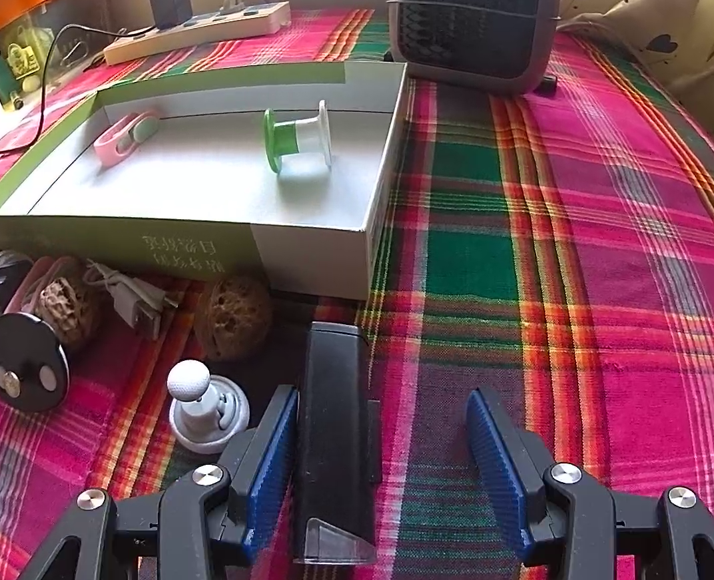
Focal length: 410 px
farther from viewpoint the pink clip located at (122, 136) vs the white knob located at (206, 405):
the pink clip
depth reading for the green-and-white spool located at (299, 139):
0.182 meters
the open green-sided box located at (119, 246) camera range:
0.149 meters
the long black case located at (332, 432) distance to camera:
0.099 meters
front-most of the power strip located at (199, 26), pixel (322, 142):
pixel (322, 142)
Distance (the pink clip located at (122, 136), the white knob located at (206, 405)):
0.209 meters
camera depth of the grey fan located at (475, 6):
0.209 meters
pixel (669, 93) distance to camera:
0.303 meters
